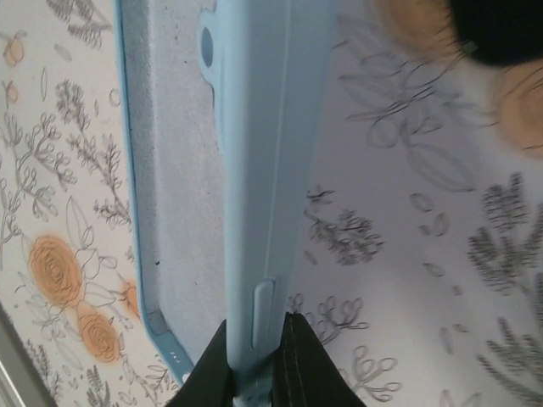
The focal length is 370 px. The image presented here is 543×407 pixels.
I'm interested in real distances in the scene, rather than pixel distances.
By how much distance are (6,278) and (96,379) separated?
0.08 m

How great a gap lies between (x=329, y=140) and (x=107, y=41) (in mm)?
97

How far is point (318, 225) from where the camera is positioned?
0.12 meters

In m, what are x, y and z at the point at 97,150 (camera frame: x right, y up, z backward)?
(-0.076, 0.023, -0.154)

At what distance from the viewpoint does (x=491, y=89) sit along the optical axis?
0.323 ft

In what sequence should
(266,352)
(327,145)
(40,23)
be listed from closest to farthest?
(266,352), (327,145), (40,23)

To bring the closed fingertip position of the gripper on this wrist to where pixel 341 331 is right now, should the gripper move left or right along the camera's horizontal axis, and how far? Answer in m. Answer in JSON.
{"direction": "right", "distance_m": 0.027}

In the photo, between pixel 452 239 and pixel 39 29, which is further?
pixel 39 29

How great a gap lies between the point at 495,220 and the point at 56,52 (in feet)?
0.58

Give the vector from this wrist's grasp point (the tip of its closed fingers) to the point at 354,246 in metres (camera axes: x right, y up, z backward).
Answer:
(0.029, 0.021, -0.026)

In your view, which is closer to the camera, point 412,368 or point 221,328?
point 221,328

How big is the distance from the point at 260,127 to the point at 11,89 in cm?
18.0

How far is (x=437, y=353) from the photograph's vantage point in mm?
118

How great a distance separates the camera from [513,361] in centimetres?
11.0

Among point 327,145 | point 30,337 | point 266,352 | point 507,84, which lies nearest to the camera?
point 266,352

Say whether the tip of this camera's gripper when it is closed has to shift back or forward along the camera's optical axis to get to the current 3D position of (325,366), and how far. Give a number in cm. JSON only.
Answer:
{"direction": "back", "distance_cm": 3.0}

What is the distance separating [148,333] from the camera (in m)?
0.16

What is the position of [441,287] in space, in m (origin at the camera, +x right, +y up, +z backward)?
(0.052, -0.026, -0.114)

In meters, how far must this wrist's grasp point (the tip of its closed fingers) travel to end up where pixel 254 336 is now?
0.03

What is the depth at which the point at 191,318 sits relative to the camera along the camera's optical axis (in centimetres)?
14.4

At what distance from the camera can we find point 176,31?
11.9 cm

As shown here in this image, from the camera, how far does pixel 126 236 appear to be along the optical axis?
0.16 metres

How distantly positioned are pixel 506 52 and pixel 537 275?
0.200ft

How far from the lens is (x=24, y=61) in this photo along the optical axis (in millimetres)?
160

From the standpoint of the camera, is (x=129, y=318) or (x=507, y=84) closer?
(x=507, y=84)

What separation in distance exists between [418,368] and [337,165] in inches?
2.86

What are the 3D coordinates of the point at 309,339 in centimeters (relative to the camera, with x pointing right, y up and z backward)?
(0.8, -2.8, -7.6)
